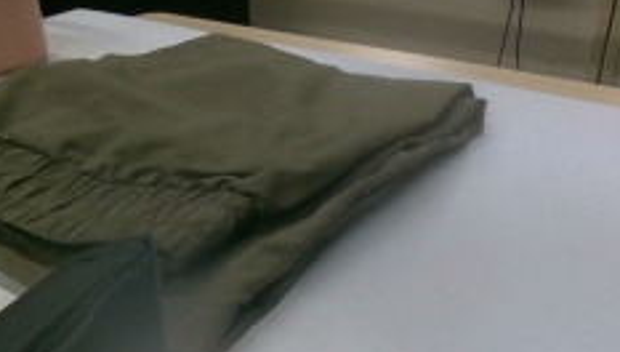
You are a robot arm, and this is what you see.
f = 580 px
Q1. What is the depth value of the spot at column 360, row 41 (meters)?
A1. 1.682

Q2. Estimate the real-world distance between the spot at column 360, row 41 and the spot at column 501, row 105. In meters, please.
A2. 1.319

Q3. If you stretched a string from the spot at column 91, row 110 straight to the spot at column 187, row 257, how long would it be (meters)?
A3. 0.158

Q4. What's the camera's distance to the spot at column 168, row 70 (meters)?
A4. 0.421

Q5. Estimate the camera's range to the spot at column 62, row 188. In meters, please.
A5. 0.286

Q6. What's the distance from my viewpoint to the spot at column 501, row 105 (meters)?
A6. 0.405

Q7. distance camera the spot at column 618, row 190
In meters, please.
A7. 0.294

